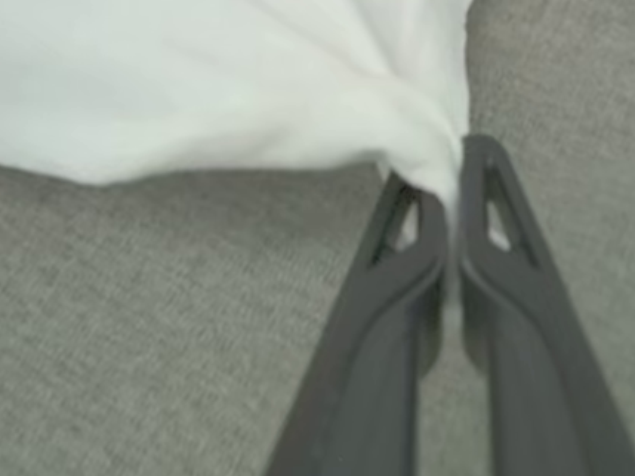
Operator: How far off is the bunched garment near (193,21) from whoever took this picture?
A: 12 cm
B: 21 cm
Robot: A
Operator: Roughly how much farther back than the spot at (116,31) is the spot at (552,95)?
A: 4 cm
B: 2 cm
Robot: A
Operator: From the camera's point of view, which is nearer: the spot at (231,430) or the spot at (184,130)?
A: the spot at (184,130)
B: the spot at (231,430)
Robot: A
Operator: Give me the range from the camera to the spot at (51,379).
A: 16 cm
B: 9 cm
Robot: A
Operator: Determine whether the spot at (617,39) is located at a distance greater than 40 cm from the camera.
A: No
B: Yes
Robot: A
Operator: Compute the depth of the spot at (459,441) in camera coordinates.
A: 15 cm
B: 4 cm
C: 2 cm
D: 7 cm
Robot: A
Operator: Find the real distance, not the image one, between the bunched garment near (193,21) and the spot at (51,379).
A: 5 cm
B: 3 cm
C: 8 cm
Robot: C
